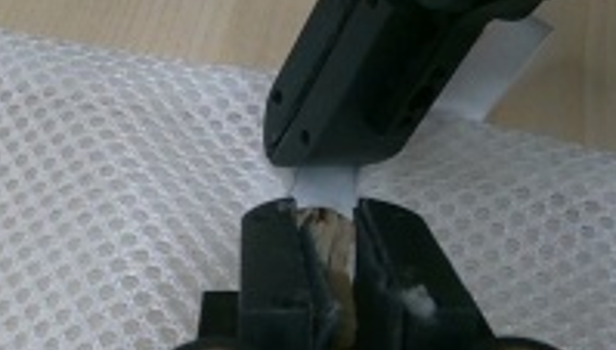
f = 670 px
distance from the thin white strip at column 499, row 75 to the surface at column 391, row 320 is roughly 7.6 centimeters
distance from the surface at column 78, row 323 to the surface at column 131, row 329 is roughly 1.1 centimeters
distance from the surface at column 249, row 212 to the surface at column 373, row 41 is roughly 3.3 centimeters
distance from the surface at column 509, row 63 to the surface at column 298, row 97 is roughly 4.6 centimeters
Of the surface at column 249, row 212 and the thin white strip at column 499, row 75, the shallower in depth is the surface at column 249, row 212.
From the lens, the surface at column 391, row 320 is about 7.9 centimeters away.
